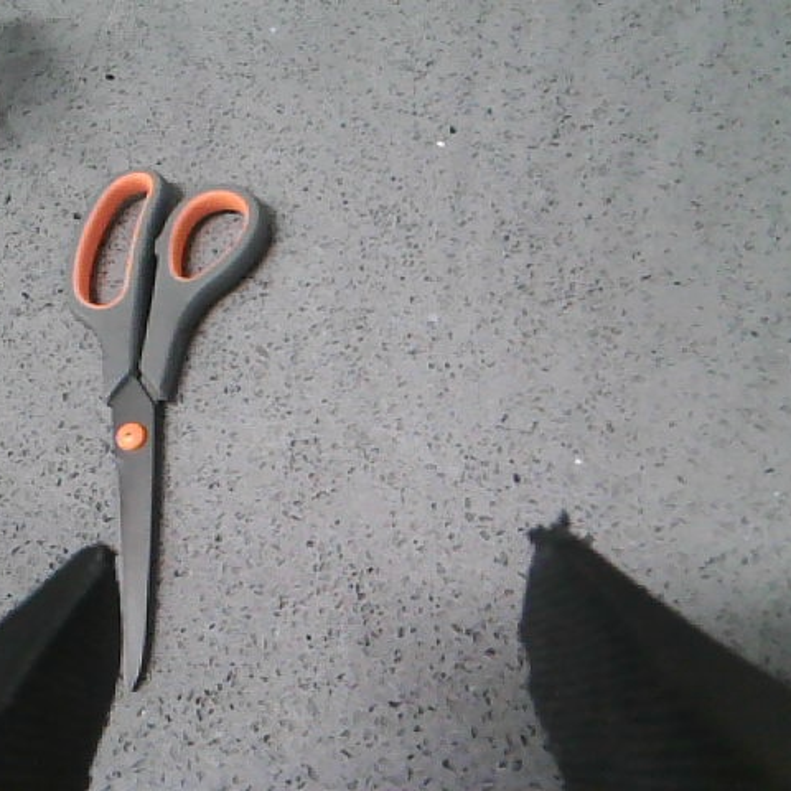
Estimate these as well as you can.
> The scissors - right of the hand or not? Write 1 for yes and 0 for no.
0
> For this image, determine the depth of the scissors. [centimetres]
29.6
